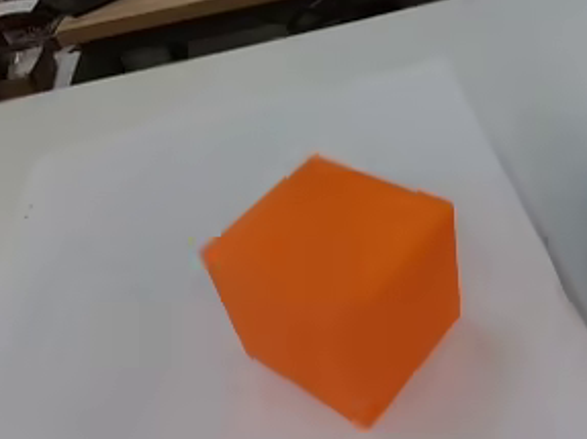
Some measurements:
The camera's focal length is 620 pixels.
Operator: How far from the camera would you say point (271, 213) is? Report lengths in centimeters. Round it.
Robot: 18
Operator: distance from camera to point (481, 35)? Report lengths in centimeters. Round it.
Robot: 53
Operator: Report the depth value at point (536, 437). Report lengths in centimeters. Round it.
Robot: 27
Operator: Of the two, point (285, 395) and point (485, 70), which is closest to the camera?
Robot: point (285, 395)
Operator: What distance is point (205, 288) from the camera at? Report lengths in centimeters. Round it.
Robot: 38
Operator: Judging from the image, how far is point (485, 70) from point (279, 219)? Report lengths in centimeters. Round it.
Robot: 37
